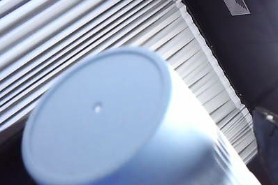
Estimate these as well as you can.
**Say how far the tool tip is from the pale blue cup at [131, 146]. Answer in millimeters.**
45

